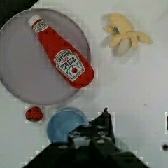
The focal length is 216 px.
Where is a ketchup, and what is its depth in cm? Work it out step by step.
Pixel: (62, 59)
Edge pixels: (28, 21), (89, 83)
Apparent size = √((89 - 28)² + (83 - 21)²) = 87 px
Real size ≈ 22.1 cm
Depth = focal length × real size / apparent size = 216 × 22.1 / 87 = 54.9 cm
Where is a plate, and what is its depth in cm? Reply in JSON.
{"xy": [12, 70], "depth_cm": 55.5}
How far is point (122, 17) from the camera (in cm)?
57.3
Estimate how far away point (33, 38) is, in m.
0.562
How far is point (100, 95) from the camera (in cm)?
57.5
